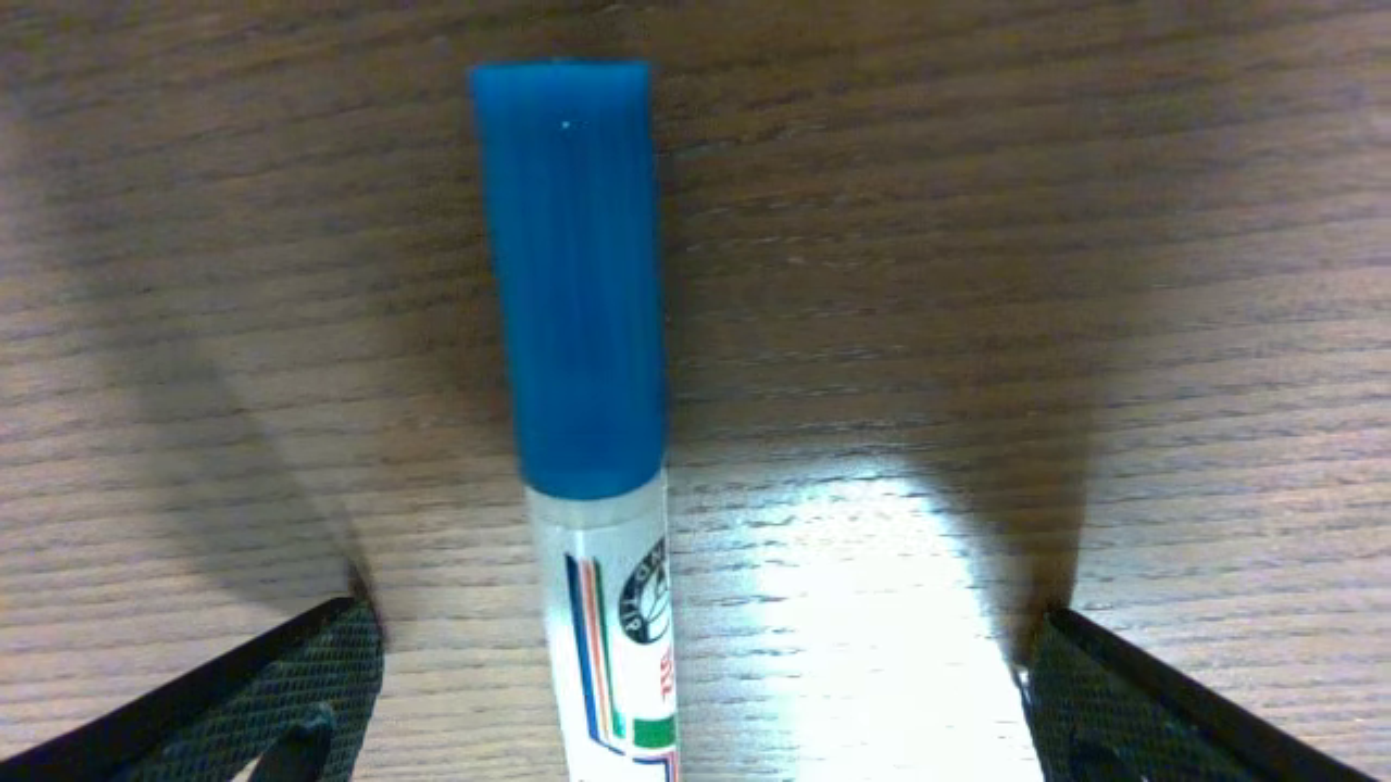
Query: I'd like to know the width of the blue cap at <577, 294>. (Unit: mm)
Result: Somewhere near 14 millimeters.
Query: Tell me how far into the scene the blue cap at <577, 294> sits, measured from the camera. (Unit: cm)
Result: Depth: 6.1 centimeters.
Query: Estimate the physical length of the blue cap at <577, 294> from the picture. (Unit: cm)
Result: 3.7 centimeters or so.
